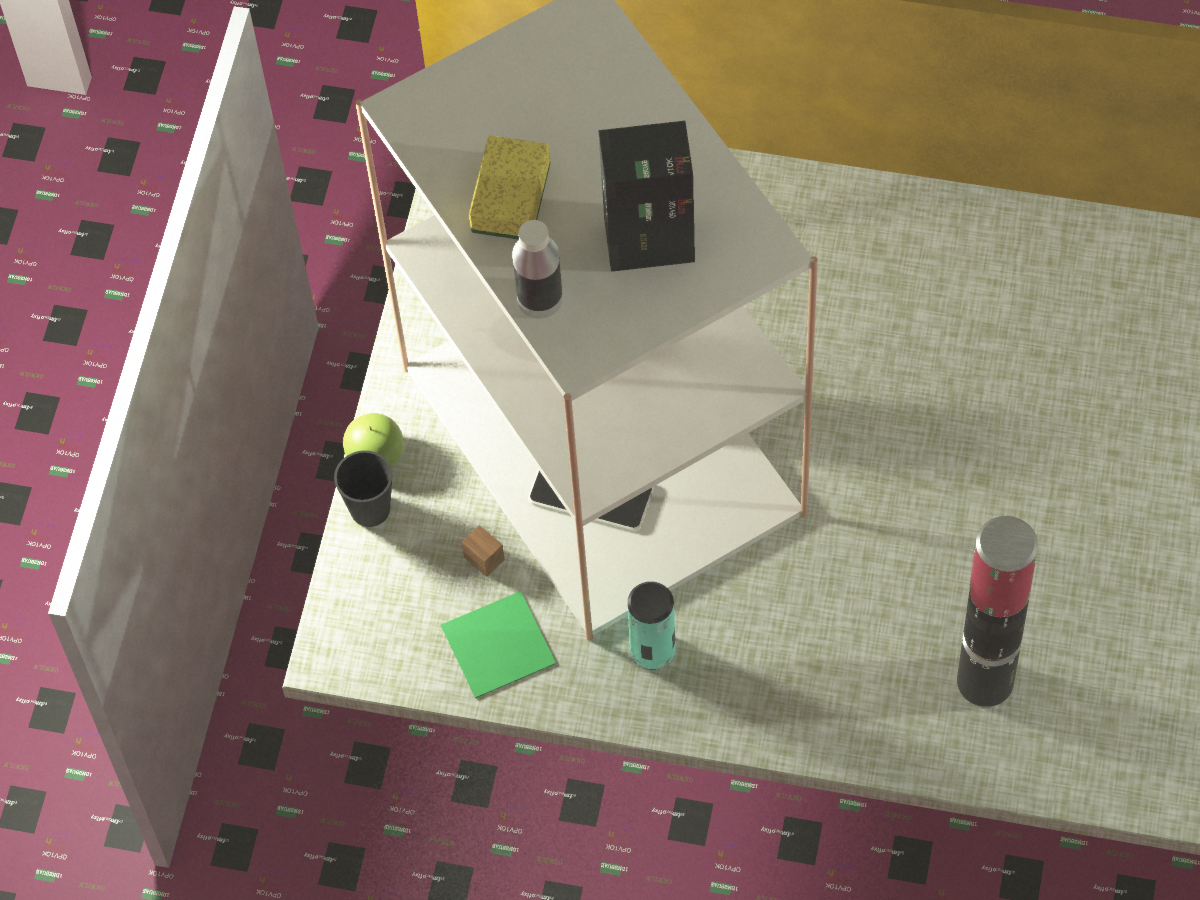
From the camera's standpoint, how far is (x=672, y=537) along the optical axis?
397.9 centimetres

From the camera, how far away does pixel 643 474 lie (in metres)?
3.70

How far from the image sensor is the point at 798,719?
12.722 feet

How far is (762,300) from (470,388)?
1.246 ft

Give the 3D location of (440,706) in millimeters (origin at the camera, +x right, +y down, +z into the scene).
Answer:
(-186, 298, 3902)

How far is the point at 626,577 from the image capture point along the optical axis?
3.96m

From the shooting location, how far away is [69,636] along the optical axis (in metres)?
3.89

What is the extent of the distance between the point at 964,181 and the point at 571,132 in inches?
31.60

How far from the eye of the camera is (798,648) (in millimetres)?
3920

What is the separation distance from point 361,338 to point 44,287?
485 millimetres

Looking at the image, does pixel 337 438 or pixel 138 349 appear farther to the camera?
pixel 337 438

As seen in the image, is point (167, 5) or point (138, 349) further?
point (167, 5)

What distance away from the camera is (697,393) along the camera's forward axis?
3.74 metres

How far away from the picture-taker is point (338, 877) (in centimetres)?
452.3

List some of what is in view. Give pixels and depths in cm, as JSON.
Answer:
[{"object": "cup", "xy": [365, 486], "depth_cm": 402.3}, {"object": "can", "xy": [651, 625], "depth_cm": 380.3}]

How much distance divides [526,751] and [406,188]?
0.94 meters

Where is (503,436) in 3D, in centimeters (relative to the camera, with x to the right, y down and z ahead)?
(-11.7, -1.6, 405.2)

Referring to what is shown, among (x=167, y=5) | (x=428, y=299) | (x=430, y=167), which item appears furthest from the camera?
(x=167, y=5)
